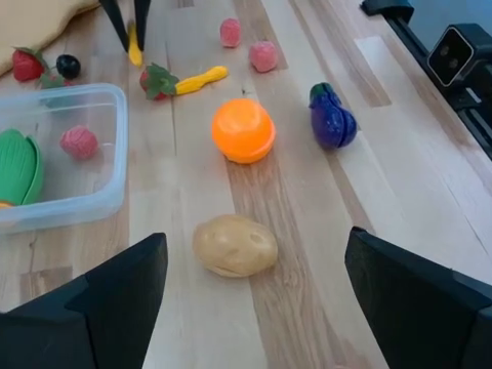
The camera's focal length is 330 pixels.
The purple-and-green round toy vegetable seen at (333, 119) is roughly 2.9 cm across.
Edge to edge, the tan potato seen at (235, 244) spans 5.8 cm.
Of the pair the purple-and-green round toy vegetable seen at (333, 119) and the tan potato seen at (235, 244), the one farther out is the purple-and-green round toy vegetable.
